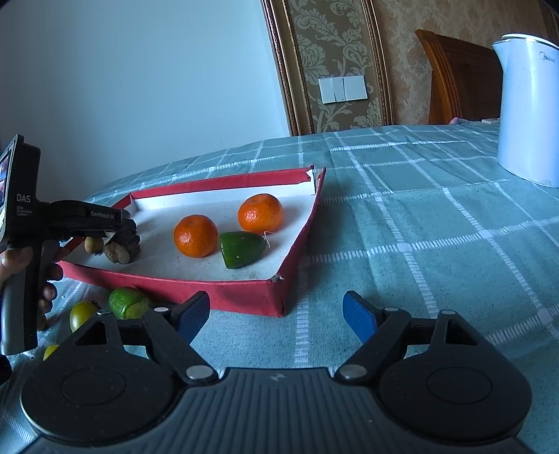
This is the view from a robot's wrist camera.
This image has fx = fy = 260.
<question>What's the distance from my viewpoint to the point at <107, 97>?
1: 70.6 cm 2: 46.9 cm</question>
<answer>1</answer>
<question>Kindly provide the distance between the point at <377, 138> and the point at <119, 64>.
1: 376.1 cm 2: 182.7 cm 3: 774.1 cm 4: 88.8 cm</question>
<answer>4</answer>
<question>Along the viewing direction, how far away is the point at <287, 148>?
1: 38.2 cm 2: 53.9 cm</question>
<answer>2</answer>
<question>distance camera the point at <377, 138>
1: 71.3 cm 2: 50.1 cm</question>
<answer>2</answer>
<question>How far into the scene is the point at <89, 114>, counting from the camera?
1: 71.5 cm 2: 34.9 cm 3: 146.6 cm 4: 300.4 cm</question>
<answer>1</answer>
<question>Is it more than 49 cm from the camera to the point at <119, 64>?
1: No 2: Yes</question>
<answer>2</answer>
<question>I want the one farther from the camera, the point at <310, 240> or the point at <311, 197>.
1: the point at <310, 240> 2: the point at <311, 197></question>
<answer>2</answer>
